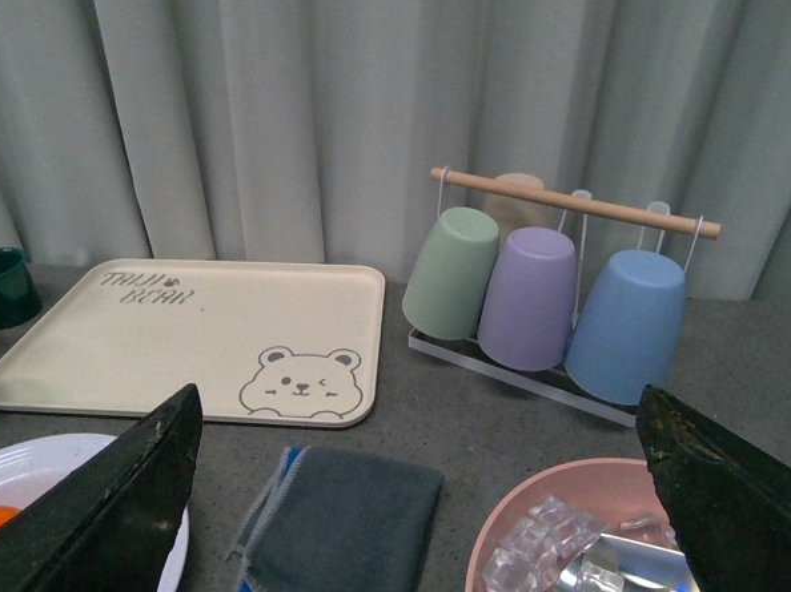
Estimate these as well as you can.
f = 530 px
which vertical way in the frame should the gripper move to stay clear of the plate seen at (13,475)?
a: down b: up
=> b
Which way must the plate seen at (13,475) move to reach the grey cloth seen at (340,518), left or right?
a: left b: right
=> b
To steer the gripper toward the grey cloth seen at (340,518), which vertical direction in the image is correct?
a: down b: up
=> a
